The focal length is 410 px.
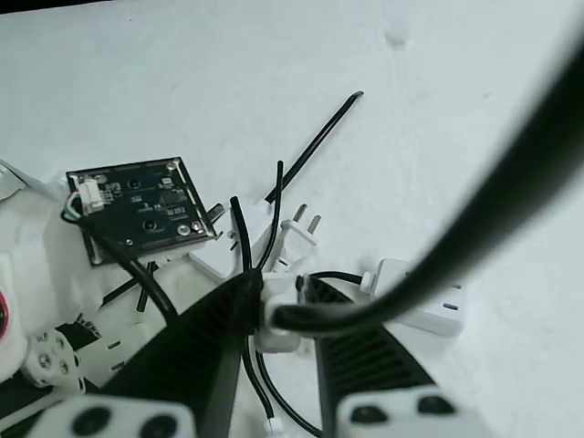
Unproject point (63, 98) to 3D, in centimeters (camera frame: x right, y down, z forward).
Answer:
(-18.5, -9.5, 34.3)

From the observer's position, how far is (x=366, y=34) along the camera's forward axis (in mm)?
334

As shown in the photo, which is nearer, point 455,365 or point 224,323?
point 224,323

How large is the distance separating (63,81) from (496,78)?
345 millimetres

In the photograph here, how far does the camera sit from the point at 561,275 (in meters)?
0.23

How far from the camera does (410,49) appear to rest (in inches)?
12.66

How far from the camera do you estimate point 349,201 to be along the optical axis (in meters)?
0.26

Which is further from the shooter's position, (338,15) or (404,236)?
(338,15)

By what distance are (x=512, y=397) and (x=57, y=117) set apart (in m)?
0.36

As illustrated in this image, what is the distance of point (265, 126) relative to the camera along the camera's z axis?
11.85 inches

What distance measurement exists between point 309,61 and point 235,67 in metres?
0.06

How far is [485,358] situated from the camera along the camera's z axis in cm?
21.1

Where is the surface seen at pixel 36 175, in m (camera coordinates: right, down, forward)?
(-0.162, -0.024, 0.270)

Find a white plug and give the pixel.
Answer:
(275,319)

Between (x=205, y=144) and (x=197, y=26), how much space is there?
0.419 ft

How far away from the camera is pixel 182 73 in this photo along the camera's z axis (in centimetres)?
33.7

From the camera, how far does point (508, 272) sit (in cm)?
23.1

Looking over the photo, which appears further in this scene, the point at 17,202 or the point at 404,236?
the point at 17,202
